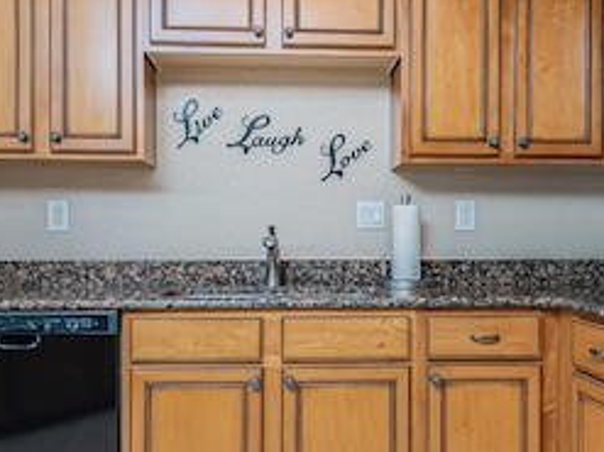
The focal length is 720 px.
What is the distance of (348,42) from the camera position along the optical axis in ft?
8.44

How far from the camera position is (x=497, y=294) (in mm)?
2448

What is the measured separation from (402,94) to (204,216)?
2.97 feet

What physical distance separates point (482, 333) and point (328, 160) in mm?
969

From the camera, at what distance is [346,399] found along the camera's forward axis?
2296mm

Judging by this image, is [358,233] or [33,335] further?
[358,233]

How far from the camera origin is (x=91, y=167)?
285cm

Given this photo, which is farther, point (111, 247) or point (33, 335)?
point (111, 247)

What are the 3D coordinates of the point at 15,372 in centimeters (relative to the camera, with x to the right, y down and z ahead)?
(-87, 45, 225)

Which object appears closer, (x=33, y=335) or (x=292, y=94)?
(x=33, y=335)

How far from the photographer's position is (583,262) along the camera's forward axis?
289 cm

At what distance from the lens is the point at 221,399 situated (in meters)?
2.29

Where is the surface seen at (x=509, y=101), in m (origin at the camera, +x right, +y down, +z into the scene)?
(0.75, -0.45, 2.59)

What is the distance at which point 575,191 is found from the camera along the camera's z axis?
9.56 ft

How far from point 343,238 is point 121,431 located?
112cm

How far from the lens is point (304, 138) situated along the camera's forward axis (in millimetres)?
2878

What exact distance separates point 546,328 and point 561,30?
1.10 metres

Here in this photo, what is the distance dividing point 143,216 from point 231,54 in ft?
2.39

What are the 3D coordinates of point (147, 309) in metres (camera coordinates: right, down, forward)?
(-0.48, 0.26, 2.29)

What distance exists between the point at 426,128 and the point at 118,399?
138 centimetres

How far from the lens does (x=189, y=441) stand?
7.53 feet
